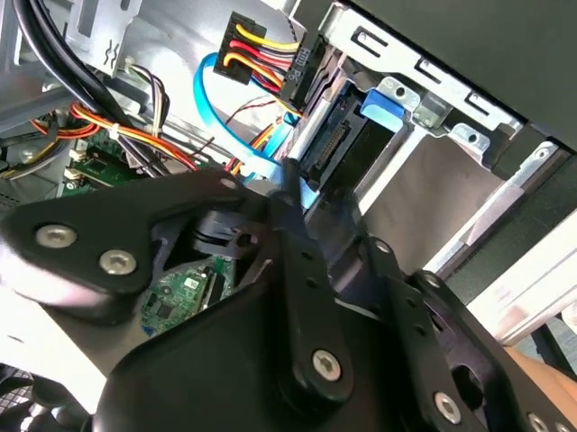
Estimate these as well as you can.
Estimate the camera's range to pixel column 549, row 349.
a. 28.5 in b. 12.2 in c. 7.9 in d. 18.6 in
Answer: a
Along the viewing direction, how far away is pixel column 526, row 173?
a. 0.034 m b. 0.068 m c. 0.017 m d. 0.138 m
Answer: d
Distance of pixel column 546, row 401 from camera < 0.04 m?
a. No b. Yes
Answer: a
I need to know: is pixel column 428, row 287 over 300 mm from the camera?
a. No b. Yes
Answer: a
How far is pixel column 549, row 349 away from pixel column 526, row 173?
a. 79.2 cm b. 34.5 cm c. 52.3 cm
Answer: a
